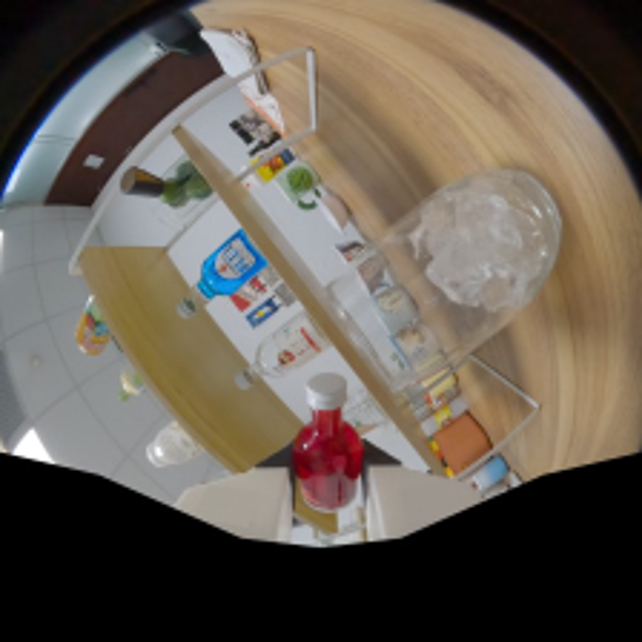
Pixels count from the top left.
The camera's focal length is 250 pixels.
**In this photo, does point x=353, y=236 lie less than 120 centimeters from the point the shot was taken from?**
no

